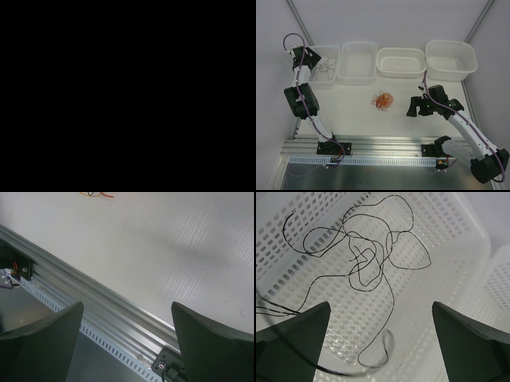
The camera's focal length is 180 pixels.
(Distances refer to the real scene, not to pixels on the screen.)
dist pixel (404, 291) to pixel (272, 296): 21.7 cm.
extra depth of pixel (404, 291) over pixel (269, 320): 9.4 cm.
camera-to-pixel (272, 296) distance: 25.1 cm.
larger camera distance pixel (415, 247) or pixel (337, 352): Pixel (415, 247).
